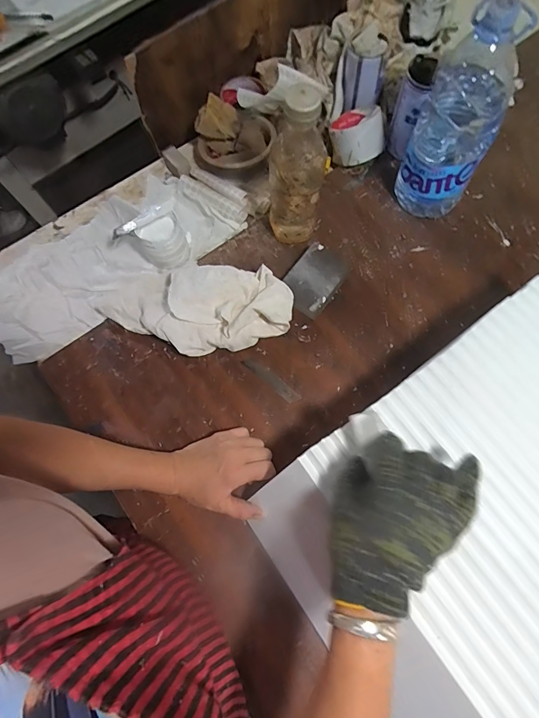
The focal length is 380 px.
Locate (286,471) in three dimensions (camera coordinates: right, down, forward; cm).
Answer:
(1.8, 12.3, 40.1)

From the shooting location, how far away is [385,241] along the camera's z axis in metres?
0.621

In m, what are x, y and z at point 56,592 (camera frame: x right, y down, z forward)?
(-0.129, 0.142, 0.220)

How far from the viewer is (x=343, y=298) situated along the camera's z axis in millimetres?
589

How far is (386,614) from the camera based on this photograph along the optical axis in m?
0.276

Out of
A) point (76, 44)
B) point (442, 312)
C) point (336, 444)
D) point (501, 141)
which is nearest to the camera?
point (336, 444)

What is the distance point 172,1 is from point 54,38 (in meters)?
0.502

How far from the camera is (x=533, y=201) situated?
2.084 ft

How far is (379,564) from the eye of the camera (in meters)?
0.283

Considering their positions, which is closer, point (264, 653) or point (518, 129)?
point (264, 653)

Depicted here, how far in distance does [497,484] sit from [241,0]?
2.803 ft

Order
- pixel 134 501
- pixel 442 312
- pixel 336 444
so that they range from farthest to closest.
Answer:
pixel 442 312
pixel 134 501
pixel 336 444

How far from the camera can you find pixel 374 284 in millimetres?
594

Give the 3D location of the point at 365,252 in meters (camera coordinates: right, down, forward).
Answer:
(0.154, -0.168, 0.614)

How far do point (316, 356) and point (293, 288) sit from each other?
0.107 meters

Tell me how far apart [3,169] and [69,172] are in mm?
344

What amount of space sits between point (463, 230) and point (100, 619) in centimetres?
68.4

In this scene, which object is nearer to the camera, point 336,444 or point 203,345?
point 336,444

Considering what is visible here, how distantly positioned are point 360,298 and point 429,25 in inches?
18.98

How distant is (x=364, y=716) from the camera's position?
0.246 metres

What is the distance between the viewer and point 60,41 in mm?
1386

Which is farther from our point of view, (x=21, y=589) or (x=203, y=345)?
(x=203, y=345)

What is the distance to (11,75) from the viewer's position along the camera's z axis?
4.055ft
